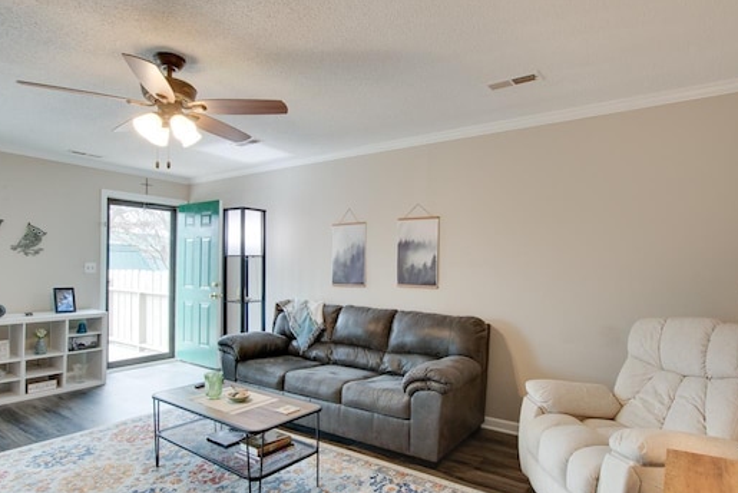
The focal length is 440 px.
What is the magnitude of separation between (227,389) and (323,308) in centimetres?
152

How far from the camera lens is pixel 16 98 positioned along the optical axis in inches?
133

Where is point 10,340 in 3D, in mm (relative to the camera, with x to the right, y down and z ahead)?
(-3621, 961, 4628)

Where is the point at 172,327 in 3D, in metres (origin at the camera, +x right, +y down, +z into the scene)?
(-2.68, 1.12, 6.15)

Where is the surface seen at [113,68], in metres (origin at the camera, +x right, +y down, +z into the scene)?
(-1.55, -1.08, 2.83)

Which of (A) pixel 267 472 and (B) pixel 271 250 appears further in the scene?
(B) pixel 271 250

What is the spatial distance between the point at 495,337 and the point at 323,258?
2090mm

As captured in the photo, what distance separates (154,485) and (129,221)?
14.0 feet

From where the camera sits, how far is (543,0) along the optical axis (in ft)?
6.63

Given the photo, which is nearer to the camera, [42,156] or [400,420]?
[400,420]

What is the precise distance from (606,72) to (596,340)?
1819 mm

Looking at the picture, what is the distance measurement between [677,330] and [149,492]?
3.27 metres

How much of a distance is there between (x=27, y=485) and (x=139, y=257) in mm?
4043

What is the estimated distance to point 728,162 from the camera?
8.94 feet

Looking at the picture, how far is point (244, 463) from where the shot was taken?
99.0 inches

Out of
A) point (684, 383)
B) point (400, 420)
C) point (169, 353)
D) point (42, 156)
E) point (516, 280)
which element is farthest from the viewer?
point (169, 353)

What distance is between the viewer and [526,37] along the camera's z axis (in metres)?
2.35

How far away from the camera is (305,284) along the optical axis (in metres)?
5.01

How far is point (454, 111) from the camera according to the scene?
344cm

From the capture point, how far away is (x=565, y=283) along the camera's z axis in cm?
328

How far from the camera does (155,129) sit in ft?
8.58

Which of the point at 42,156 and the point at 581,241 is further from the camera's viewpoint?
the point at 42,156

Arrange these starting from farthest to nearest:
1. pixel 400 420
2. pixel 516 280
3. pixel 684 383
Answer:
pixel 516 280
pixel 400 420
pixel 684 383
